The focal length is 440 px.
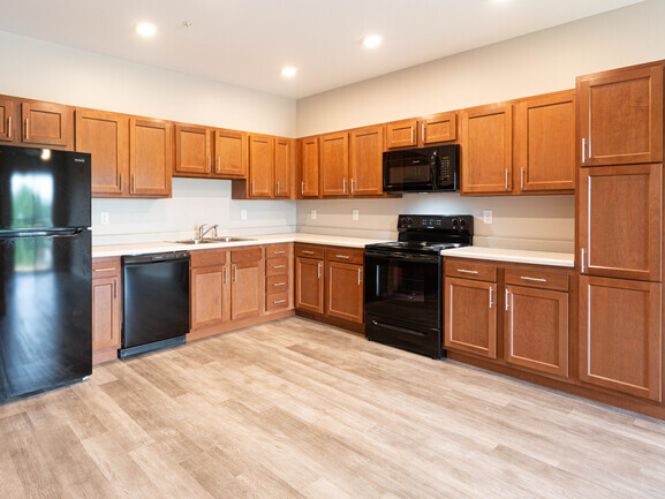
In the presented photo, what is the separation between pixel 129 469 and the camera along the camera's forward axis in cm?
208

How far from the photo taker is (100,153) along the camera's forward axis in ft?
12.1

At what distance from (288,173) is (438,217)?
1.97 m

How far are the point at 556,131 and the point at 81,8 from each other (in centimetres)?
349

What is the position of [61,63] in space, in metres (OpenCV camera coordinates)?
(-2.34, -1.61, 3.79)

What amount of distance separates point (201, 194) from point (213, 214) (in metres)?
0.27

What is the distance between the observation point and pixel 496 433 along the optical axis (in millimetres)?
2433

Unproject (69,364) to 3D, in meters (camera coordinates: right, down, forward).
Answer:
(-1.82, 0.80, 3.04)

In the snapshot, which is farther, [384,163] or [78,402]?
[384,163]

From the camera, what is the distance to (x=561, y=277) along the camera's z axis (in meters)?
2.92

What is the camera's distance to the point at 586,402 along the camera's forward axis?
2861mm

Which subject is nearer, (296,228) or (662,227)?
(662,227)

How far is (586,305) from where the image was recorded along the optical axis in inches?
110

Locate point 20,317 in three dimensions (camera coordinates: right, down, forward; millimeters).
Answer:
(-1995, 434, 2798)

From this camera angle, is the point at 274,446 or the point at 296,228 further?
the point at 296,228

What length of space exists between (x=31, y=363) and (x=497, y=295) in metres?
3.22

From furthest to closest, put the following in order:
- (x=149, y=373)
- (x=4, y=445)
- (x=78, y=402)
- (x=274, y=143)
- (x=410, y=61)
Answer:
(x=274, y=143) > (x=410, y=61) > (x=149, y=373) > (x=78, y=402) > (x=4, y=445)

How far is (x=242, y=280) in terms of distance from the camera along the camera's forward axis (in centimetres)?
443

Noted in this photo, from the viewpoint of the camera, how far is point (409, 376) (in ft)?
10.8

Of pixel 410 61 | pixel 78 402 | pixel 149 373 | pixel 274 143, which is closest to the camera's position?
pixel 78 402

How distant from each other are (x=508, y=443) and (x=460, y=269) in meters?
1.42

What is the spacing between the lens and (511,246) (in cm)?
375

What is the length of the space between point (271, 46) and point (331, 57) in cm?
59
